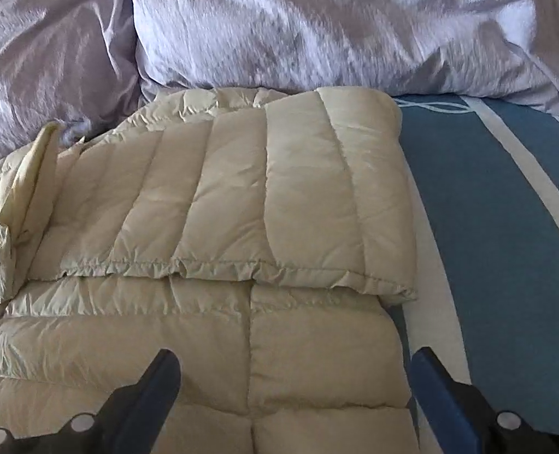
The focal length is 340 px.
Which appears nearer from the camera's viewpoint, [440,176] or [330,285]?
[330,285]

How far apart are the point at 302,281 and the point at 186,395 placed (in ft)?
0.216

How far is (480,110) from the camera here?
0.303m

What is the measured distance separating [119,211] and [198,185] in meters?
0.055

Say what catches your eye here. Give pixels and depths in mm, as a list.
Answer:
- jacket (243, 217): 163 mm

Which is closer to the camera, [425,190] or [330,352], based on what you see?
[330,352]

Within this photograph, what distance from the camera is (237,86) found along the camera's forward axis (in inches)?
13.55

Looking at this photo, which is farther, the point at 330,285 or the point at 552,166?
the point at 552,166

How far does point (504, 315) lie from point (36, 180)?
0.977 feet

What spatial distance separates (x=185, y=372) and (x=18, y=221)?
0.535ft

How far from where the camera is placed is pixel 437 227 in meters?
0.190

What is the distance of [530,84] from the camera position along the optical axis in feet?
0.935

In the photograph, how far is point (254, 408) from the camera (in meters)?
0.106

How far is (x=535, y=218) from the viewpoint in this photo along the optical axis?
0.183 m

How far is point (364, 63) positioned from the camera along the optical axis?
296mm

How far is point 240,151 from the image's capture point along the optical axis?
8.44 inches

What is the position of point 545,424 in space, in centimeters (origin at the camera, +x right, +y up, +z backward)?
(12.0, -8.5, -9.5)

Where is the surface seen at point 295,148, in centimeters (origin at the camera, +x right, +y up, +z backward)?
(0.9, 4.7, -19.5)
